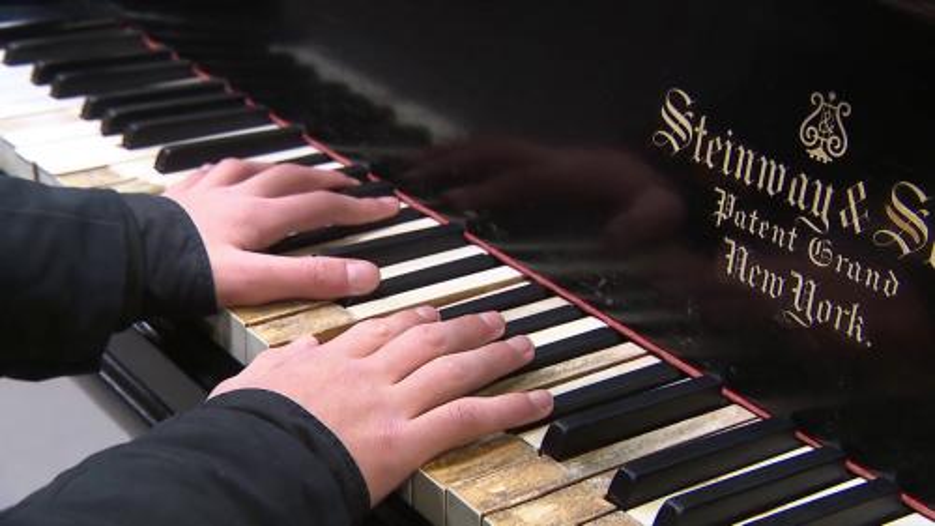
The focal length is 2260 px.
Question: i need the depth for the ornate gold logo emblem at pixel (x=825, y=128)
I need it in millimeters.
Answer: 1010mm

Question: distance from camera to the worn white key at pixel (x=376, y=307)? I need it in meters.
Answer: 1.150m

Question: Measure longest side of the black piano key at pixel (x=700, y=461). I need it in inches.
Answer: 3.5in

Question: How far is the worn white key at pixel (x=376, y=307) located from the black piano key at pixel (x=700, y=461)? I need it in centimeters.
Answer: 21.0cm

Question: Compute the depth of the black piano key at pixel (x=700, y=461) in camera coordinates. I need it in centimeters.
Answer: 101.9cm

